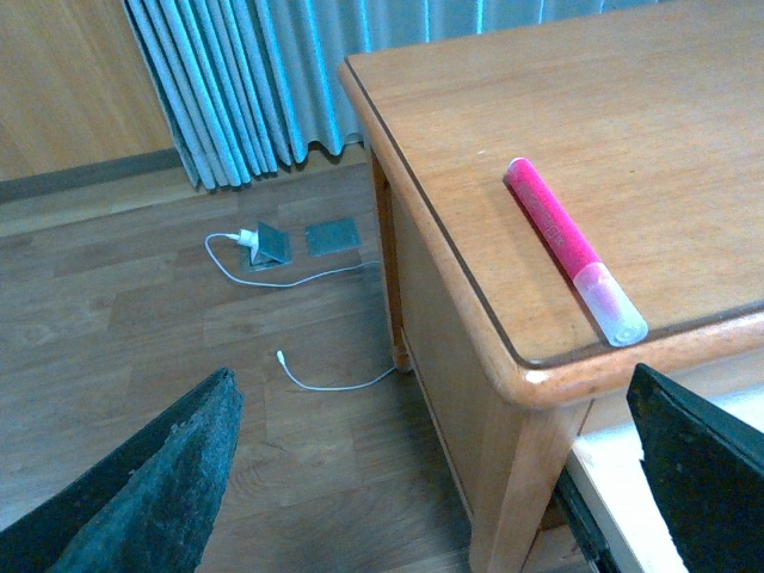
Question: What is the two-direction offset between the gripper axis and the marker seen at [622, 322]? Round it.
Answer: Right: 9 cm and down: 4 cm.

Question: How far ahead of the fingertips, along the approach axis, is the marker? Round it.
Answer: 8 cm.

